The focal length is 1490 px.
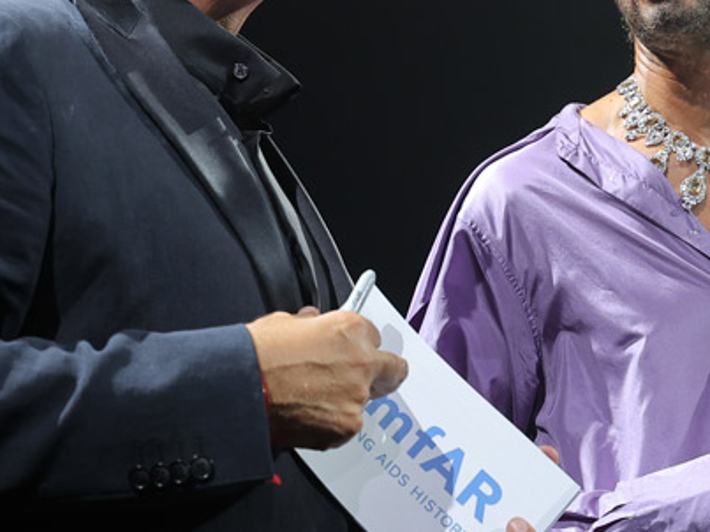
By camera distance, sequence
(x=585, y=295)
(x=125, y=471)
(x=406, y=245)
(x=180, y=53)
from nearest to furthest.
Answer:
(x=125, y=471) < (x=180, y=53) < (x=585, y=295) < (x=406, y=245)

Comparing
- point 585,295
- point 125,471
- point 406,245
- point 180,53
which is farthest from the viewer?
point 406,245

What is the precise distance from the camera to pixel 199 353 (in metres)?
1.18

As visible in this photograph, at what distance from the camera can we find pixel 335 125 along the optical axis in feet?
10.8

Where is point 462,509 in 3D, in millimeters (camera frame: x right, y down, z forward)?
(98, 222, 1370)

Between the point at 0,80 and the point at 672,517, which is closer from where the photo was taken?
the point at 0,80

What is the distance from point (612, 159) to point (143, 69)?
3.14ft

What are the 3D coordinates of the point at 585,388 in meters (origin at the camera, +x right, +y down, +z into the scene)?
(0.31, 0.17, 2.03)

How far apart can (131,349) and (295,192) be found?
0.51m

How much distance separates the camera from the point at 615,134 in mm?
2272

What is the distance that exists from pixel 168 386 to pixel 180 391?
0.03ft

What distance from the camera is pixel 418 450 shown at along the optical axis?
1.36 m

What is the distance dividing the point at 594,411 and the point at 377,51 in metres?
1.48

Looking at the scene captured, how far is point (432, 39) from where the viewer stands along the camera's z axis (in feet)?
10.9

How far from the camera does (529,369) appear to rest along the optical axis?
2.10 m

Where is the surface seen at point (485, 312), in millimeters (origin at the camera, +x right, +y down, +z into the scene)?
(186, 66, 2124)

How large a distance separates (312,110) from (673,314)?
141cm

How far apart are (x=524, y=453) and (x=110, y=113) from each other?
19.2 inches

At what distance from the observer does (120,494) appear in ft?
3.76

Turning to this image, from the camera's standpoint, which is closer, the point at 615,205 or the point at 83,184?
the point at 83,184

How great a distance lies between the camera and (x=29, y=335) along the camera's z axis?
1284 mm

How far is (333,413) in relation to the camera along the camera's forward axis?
1209 mm

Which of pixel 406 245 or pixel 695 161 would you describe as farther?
pixel 406 245
